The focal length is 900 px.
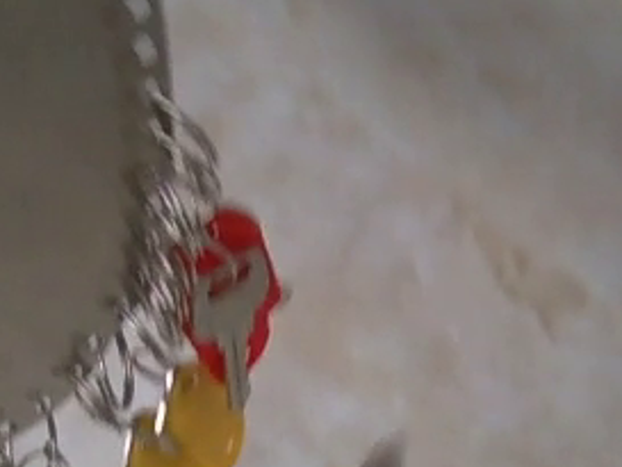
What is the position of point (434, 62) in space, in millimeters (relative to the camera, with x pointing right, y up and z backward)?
(61, 83, -439)

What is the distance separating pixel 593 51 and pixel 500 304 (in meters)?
0.145

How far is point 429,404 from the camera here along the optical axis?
0.345 m

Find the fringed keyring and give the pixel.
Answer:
[192,315]

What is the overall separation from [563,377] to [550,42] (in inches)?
6.97

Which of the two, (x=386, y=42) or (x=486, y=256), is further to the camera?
(x=386, y=42)

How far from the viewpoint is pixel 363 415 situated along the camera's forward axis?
348mm

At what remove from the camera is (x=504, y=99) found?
42.0 centimetres

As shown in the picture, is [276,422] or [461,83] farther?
[461,83]

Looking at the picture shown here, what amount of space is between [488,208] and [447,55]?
0.302 feet

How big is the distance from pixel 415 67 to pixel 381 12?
4.2 cm

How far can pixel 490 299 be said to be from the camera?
1.199 feet

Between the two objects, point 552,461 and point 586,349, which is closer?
point 552,461

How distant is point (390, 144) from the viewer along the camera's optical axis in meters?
0.416

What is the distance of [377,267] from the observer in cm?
38.2

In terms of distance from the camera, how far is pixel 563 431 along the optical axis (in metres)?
0.331

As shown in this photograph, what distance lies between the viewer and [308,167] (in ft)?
1.368

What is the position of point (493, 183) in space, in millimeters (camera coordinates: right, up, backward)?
(81, 22, -396)
